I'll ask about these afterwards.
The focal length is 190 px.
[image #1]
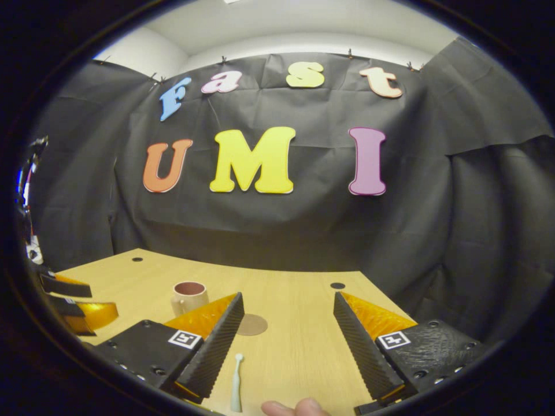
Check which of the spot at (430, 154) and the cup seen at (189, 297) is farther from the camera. the spot at (430, 154)
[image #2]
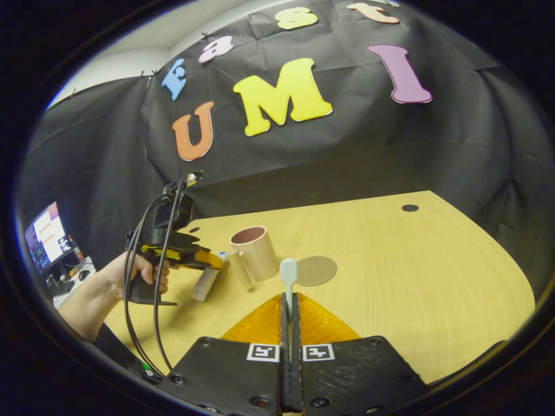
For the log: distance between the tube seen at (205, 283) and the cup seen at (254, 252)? 0.129 metres
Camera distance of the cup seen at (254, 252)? 0.306 metres
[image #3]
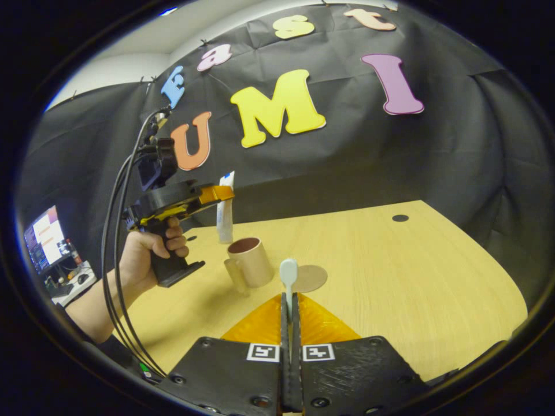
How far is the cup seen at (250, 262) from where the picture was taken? 0.319 metres
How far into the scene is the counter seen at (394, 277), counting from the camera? 0.251 metres
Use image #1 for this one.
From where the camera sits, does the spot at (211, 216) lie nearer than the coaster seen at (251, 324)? no
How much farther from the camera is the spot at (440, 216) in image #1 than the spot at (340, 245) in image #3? 0.151 metres
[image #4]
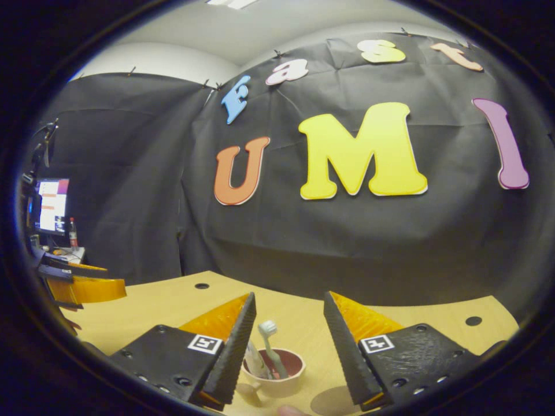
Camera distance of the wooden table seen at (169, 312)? 0.392 metres
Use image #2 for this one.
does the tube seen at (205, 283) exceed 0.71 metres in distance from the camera no
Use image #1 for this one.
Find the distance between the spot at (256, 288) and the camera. 0.539 metres
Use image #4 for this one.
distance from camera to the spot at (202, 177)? 0.872 metres
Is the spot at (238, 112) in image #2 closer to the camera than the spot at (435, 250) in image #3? no
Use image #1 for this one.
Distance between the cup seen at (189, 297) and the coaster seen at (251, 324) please 0.159 metres
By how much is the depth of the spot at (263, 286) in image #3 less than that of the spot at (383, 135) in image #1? 0.257 metres
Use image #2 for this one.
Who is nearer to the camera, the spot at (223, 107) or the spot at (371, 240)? the spot at (371, 240)
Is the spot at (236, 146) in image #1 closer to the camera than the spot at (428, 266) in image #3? no
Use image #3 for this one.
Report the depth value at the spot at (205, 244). 0.686 metres
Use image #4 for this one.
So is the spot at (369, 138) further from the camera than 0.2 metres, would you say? yes
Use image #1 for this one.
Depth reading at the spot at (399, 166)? 0.606 metres
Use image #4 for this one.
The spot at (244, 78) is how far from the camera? 0.842 metres
